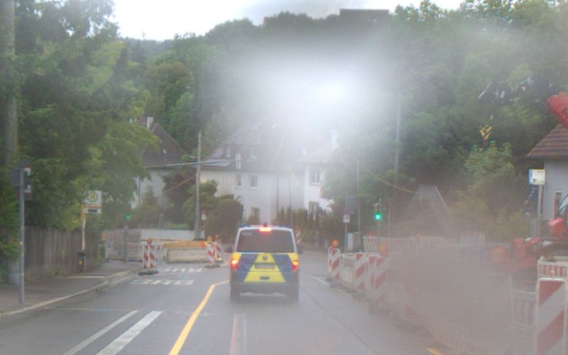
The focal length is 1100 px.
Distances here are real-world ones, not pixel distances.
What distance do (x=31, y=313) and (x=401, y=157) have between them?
58.7 metres

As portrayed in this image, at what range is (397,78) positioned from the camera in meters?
80.8

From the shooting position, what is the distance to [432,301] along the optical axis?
20571 millimetres

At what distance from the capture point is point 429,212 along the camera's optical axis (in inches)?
2776

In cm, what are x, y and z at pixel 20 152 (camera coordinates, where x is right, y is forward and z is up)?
(-742, 3072, 69)

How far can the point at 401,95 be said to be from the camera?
73965 mm

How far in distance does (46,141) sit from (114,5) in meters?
6.66

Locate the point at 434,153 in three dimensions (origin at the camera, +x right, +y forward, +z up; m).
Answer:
(9.63, 71.81, 1.44)

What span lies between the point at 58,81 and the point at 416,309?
43.5 ft

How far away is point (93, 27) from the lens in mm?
32222

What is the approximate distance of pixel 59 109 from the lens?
30.7 m

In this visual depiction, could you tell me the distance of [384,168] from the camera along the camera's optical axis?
73.5m

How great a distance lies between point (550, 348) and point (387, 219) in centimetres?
6429

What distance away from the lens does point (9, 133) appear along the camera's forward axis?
30809 mm

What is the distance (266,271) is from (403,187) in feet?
173

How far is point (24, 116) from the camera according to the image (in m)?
31.4

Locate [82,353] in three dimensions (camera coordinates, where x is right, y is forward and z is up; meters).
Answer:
(-2.82, 15.23, -2.35)
